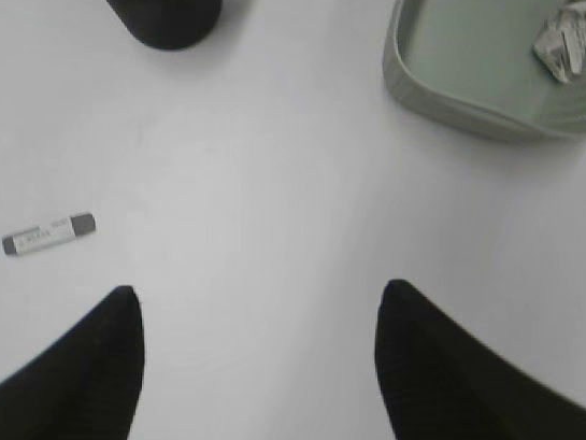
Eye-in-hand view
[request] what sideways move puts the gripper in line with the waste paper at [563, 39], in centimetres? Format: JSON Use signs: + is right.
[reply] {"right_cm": 21.6}
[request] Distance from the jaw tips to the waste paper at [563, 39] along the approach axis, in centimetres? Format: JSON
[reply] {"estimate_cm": 28.3}
